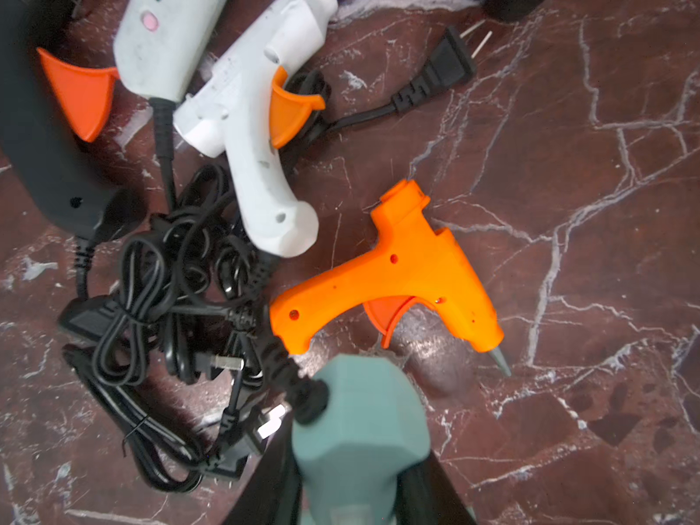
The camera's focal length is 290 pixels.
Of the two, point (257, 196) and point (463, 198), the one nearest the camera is point (257, 196).
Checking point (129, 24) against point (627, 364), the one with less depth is point (129, 24).
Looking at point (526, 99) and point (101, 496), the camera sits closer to point (526, 99).
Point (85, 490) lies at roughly 8.6 inches from the camera.
